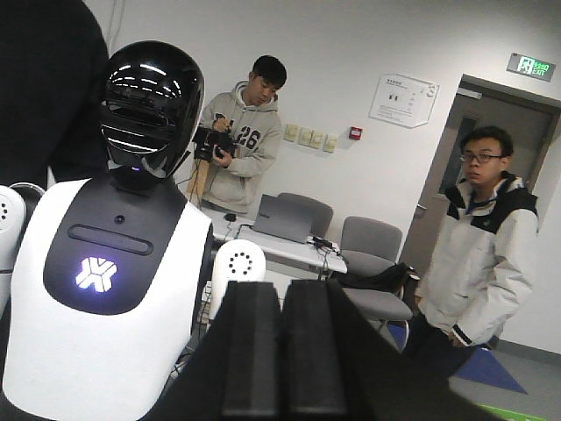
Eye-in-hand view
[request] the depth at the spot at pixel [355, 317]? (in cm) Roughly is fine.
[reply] 10 cm
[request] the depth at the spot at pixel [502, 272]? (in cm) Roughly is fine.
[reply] 155 cm
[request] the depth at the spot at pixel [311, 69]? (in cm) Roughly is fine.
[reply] 337 cm
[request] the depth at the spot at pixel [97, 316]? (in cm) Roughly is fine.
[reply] 66 cm
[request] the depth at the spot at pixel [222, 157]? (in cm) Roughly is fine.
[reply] 250 cm
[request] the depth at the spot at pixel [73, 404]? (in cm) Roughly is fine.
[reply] 67 cm
